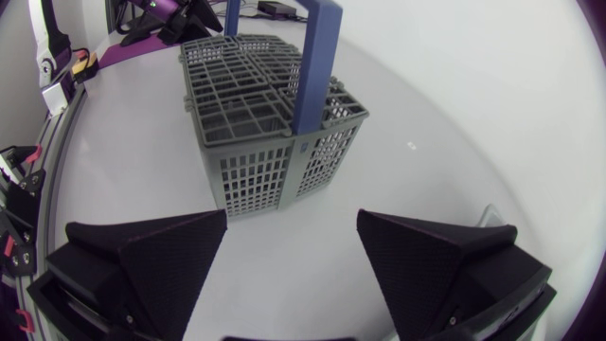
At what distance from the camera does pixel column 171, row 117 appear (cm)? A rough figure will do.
31
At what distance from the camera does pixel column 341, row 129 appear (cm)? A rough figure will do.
18
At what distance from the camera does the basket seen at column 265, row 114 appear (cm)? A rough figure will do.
16
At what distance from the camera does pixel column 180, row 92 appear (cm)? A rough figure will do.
36
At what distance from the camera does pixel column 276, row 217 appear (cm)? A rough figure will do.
24
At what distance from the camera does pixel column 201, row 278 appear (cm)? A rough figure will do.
8
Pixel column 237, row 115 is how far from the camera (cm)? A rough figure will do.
16
